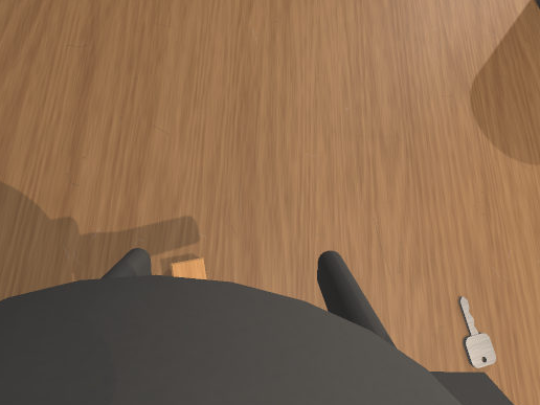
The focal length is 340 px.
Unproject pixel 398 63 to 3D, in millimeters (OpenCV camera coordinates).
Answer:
(119, -130, 318)

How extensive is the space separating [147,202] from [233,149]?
7.5cm

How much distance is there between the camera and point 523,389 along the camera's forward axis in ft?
0.85

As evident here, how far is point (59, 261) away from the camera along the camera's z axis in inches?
8.66

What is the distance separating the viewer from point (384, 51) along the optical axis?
12.54 inches

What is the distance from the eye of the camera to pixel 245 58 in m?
0.29

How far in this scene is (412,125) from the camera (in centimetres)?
30.3

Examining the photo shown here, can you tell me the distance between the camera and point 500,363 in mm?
262

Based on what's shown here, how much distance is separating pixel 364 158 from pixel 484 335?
6.25 inches

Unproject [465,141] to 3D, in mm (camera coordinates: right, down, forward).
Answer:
(174, -55, 310)

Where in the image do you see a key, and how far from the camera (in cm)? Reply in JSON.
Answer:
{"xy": [476, 341], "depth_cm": 26.0}

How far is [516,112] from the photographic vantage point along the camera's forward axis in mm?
331

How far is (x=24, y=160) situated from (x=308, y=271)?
21.1 cm

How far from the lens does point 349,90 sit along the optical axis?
299 mm
